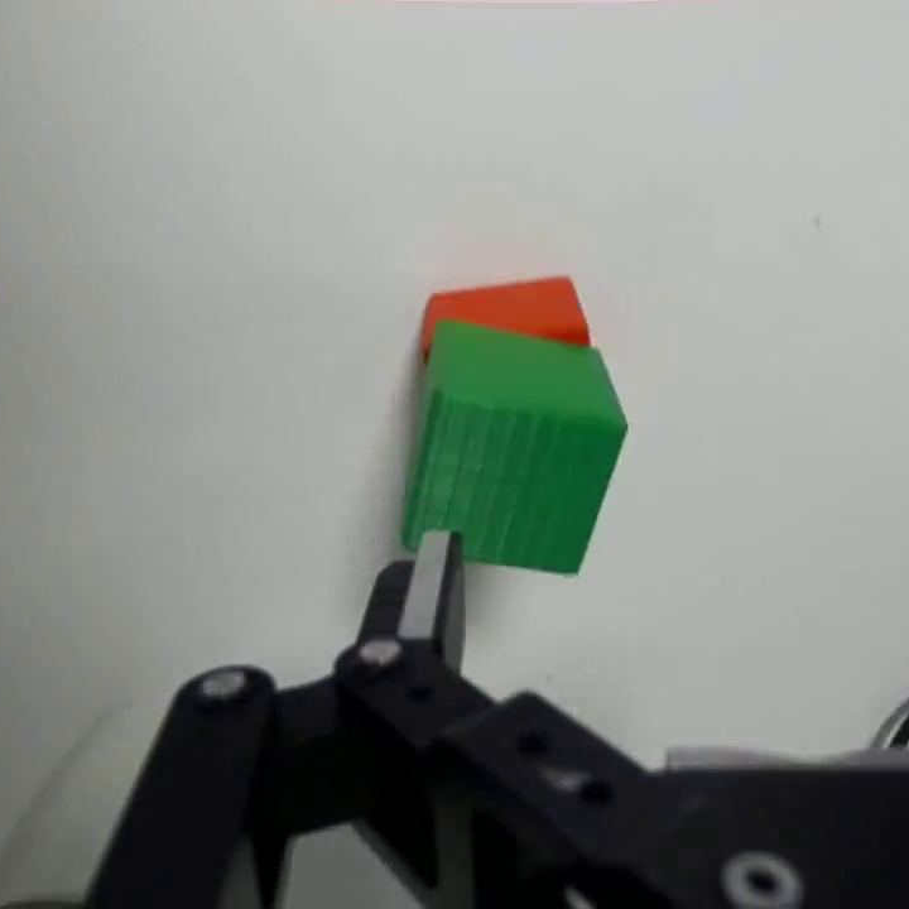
the green cube seen at column 518, row 443 width estimate - 4.9 cm
Euclidean the green cube seen at column 518, row 443–the orange cube seen at column 513, row 308 - 7.4 cm
the orange cube seen at column 513, row 308 or the green cube seen at column 518, row 443 in front - the green cube
